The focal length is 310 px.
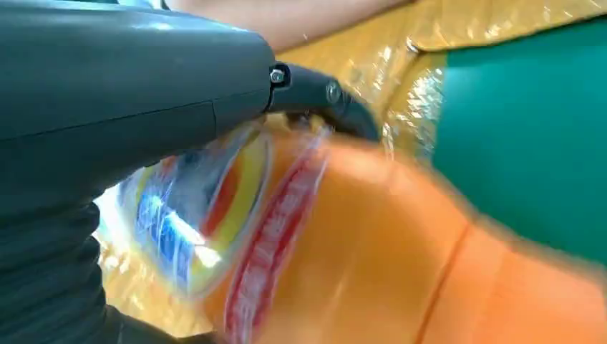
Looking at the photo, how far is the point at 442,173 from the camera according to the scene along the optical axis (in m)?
0.164

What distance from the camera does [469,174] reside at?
157 mm

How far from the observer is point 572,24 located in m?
0.178

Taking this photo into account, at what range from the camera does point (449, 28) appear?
216 millimetres

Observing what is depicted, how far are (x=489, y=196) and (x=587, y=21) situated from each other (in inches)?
4.95

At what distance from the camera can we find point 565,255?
120 millimetres

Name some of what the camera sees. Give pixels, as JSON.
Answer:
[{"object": "bottle", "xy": [401, 251]}]

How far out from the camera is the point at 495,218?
139mm

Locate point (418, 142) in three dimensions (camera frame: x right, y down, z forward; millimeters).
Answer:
(65, -18, 181)

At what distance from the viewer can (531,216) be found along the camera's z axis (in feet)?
0.436

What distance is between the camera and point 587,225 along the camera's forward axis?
12.1cm

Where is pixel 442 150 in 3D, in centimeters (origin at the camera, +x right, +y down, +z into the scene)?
(7.5, -1.3, 17.2)
